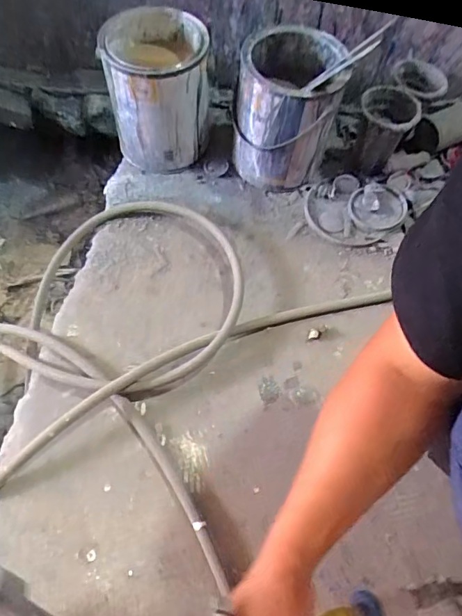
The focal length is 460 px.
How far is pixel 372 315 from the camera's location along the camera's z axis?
2.307ft

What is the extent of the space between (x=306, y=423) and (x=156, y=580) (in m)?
0.264

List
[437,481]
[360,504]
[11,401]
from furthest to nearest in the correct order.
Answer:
[11,401] → [437,481] → [360,504]

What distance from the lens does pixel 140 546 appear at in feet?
1.799

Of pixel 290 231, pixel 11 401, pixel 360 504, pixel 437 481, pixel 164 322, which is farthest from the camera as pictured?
pixel 11 401

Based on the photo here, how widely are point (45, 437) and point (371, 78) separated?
2.711 ft

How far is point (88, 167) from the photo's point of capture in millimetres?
1148

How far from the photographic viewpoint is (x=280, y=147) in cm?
72.7

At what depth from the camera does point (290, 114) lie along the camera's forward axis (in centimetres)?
66.5

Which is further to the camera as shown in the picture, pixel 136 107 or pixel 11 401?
pixel 11 401

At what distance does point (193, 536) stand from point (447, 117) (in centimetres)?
81.3

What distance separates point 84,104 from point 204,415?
727 mm

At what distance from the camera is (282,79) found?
74.3 cm

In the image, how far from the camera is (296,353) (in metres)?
0.671

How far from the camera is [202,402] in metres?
0.630

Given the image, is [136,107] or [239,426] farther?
[136,107]

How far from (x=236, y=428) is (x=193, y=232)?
1.080 ft

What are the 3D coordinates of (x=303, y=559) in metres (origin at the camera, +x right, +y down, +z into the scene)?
(0.059, 0.204, 0.371)

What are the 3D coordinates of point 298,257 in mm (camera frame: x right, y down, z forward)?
(112, -83, 754)

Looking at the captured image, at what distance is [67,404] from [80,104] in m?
0.667

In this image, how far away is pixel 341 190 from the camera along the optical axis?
80.9 centimetres

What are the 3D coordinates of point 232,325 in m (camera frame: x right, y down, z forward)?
(0.001, 0.024, 0.653)
